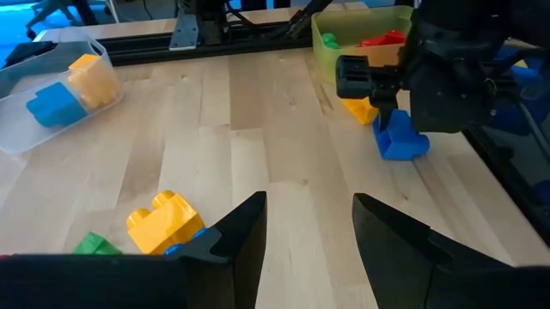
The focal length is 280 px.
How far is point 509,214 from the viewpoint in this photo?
12.41 inches

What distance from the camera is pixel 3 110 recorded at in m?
0.452

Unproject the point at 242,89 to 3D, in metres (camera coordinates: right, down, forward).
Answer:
(-0.058, -0.114, 0.467)

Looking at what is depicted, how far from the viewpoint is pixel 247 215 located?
0.083 m

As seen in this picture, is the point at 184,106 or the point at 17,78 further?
the point at 17,78

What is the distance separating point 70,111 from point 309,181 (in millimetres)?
371

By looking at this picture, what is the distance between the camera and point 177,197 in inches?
12.01

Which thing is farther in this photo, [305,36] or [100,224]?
[305,36]

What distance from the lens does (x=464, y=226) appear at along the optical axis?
308 millimetres

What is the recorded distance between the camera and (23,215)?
33.2 cm

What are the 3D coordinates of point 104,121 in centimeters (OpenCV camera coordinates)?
(-27.0, -5.6, 43.1)

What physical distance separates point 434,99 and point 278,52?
35.2cm

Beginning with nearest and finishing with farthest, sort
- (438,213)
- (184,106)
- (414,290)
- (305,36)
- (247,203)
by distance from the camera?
(414,290) → (247,203) → (438,213) → (184,106) → (305,36)

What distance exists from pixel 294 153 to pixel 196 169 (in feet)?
0.435

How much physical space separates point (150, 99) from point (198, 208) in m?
0.231

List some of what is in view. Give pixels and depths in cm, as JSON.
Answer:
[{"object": "yellow block", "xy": [361, 109], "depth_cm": 40.4}]

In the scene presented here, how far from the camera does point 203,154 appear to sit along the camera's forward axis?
1.260 feet

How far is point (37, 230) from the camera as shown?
32.0 centimetres
